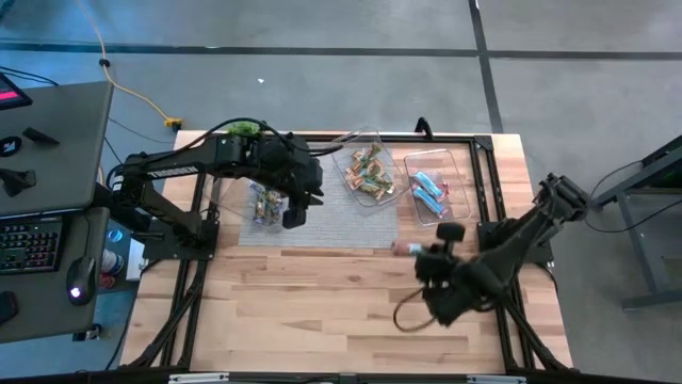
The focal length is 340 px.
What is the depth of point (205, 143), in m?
0.612
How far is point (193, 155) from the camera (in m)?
0.611
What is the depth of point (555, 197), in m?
0.625
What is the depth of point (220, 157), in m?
0.588
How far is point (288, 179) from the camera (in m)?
0.680
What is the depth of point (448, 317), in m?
0.632
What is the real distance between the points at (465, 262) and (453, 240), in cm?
6.0
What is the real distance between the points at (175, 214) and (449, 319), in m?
0.669
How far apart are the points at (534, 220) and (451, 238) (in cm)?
17.8
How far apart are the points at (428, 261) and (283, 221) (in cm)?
31.6
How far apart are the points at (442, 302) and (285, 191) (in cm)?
38.1
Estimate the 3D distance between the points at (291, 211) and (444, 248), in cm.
35.6
